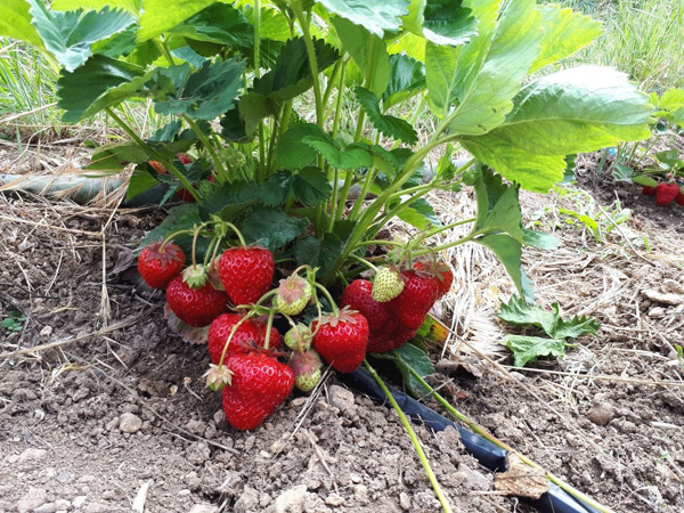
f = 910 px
(1) How far from the camera would you say the strawberry leaf at (x=271, y=228) is? Tell me briefly.
Solution: 50.6 cm, roughly.
(2) Jaw opening for the ripe red strawberry at (x=255, y=389)? Tell me briefly.
Solution: 4.1 cm wide.
(3) Taking depth into account, what's the distance between the small plant at (x=544, y=325) and the green stem at (x=154, y=154)? Tell me briefly.
Solution: Best guess: 29.4 cm.
(4) To grasp the green stem at (x=154, y=154), what opening width is needed? Tell me briefly.
Solution: Close to 0.3 cm.
(5) The small plant at (x=544, y=325) and the green leaf at (x=561, y=123): which is further from the camera? Answer in a sentence.
Solution: The small plant lies farther out.
